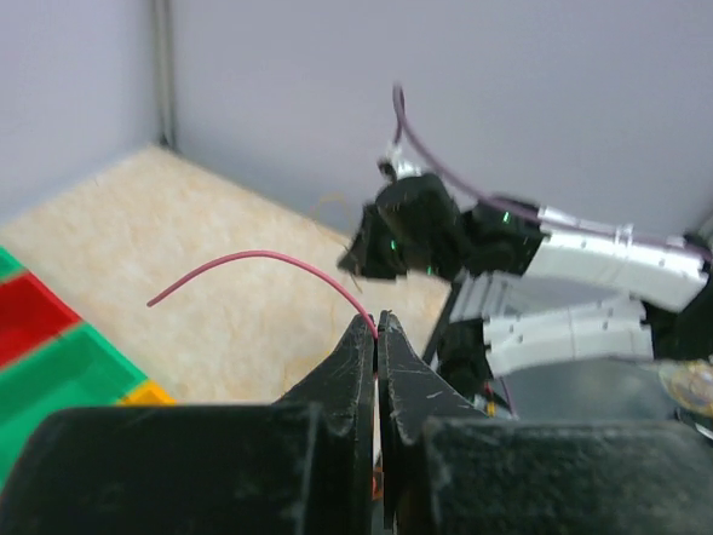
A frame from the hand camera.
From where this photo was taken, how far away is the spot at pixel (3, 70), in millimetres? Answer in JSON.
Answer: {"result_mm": 696}
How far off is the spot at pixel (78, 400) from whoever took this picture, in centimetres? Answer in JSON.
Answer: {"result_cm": 60.8}
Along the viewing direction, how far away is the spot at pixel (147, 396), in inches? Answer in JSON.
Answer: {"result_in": 21.8}
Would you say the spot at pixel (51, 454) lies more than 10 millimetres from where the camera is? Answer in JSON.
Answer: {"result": true}
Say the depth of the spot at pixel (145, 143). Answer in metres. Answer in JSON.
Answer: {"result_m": 1.025}
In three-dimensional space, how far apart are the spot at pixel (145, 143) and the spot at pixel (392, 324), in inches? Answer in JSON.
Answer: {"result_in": 41.1}
